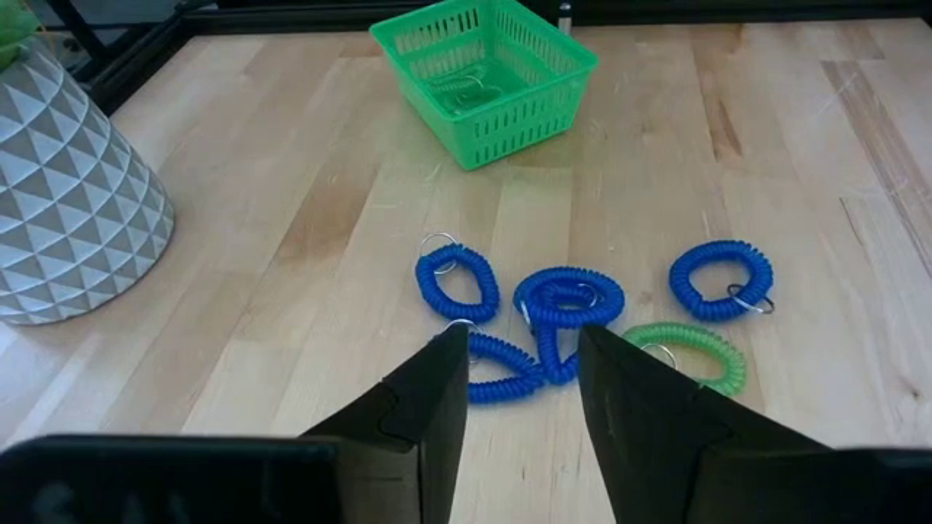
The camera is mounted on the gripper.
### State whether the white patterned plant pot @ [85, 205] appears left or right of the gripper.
left

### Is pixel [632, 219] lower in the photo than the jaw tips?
no

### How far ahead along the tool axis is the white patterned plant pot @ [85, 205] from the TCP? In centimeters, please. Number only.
16.1

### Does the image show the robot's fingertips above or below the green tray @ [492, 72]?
below

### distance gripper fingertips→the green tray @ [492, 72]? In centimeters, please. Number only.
35.2

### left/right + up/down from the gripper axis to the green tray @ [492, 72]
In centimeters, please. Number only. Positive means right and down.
[0.9, -7.5]

